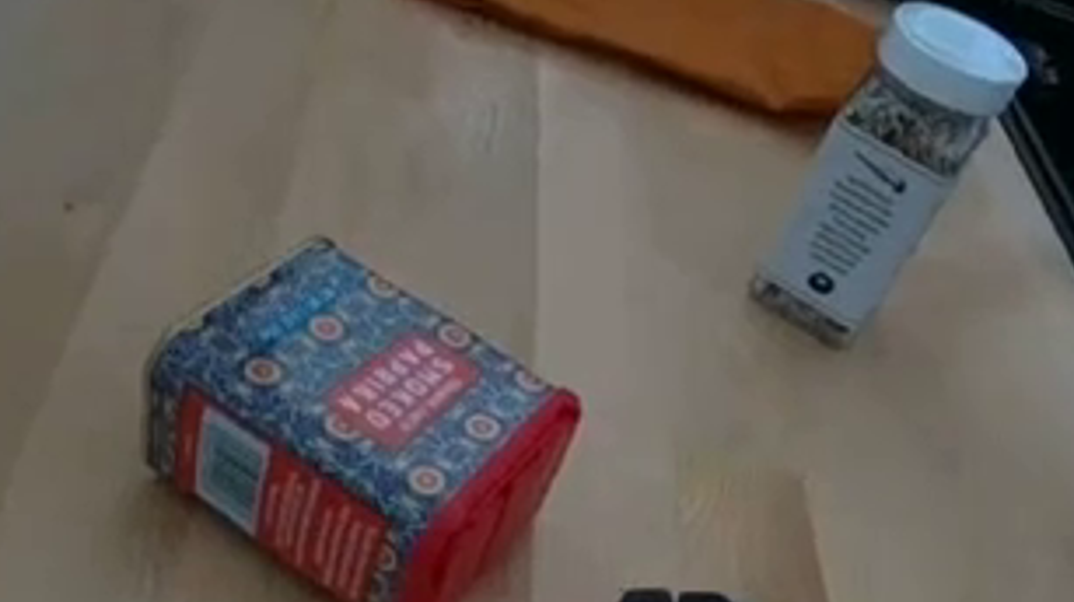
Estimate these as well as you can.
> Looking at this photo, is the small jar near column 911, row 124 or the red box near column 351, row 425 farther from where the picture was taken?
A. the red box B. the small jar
B
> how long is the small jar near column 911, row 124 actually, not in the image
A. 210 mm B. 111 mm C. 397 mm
B
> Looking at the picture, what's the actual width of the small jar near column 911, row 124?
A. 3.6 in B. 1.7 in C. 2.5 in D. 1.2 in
B
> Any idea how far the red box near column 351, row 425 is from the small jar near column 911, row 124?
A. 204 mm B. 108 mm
A
